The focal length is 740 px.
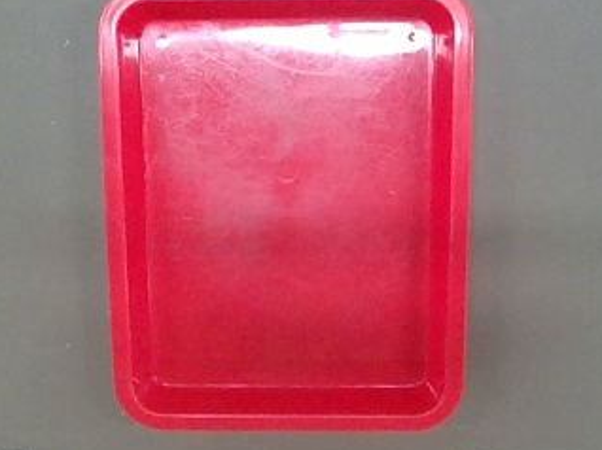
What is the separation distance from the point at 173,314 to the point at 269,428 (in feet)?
0.377

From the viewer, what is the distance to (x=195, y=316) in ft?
1.892

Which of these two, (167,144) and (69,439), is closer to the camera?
(167,144)

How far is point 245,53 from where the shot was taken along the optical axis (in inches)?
21.31

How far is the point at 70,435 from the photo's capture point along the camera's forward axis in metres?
0.598

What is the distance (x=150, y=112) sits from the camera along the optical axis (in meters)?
0.550

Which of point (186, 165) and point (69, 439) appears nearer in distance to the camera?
point (186, 165)

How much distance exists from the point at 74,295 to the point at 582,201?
0.400 m

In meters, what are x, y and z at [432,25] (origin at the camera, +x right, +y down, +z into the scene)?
(0.095, -0.145, 0.528)

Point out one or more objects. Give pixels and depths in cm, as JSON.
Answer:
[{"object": "red tray", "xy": [284, 205], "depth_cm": 56.1}]

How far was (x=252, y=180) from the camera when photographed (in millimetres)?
558

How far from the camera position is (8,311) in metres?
0.581

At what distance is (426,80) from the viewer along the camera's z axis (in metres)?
0.541

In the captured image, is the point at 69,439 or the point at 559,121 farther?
the point at 69,439

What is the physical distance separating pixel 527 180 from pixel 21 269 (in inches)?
15.66

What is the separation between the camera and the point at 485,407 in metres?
0.586

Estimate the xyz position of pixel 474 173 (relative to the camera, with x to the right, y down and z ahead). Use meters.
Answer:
(0.131, -0.040, 0.555)

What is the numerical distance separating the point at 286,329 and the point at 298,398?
0.054 metres
